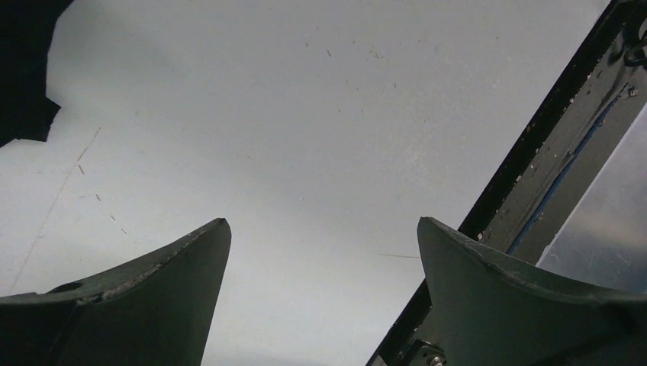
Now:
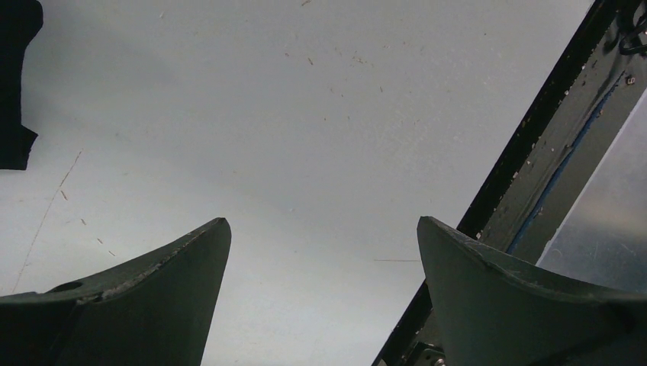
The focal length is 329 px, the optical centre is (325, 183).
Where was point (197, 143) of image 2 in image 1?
[214, 126]
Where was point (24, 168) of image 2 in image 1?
[44, 139]
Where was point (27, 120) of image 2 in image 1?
[51, 93]
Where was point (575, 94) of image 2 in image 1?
[580, 103]
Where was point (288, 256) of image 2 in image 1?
[294, 245]
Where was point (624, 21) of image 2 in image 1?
[630, 34]
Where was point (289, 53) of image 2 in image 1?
[309, 43]
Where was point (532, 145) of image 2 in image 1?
[536, 150]
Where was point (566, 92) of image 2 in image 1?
[571, 100]
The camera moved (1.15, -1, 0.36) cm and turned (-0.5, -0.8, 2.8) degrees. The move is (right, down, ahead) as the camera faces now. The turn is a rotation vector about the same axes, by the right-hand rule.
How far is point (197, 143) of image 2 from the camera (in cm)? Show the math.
Same point in image 1: (214, 126)
Lens distortion: small
Corrected for the turn = (214, 126) rotated by (0.5, 0.8, -2.8) degrees = (216, 129)
Disparity in x = 216 - 197 = 19 px
Pixels from centre = 216 - 325 = -109 px
Depth = (focal length * move right - pixels from centre * move ahead) / disparity = (329 * 1.15 - (-109) * 0.36) / 19 = (378.35 - (-39.24)) / 19 = 417.59 / 19 = 22.0 cm
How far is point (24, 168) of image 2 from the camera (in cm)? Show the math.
Same point in image 1: (44, 139)
Lens distortion: small
Corrected for the turn = (44, 139) rotated by (0.5, 0.8, -2.8) degrees = (50, 150)
Disparity in x = 50 - 24 = 26 px
Pixels from centre = 50 - 325 = -275 px
Depth = (focal length * move right - pixels from centre * move ahead) / disparity = (329 * 1.15 - (-275) * 0.36) / 26 = (378.35 - (-99)) / 26 = 477.35 / 26 = 18.4 cm
